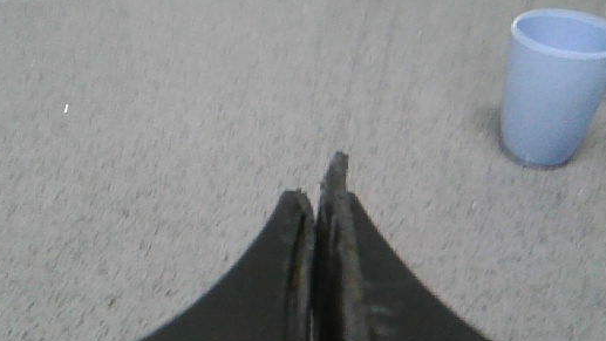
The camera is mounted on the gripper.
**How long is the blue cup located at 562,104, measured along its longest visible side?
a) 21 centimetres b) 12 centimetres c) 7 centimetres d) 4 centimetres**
b

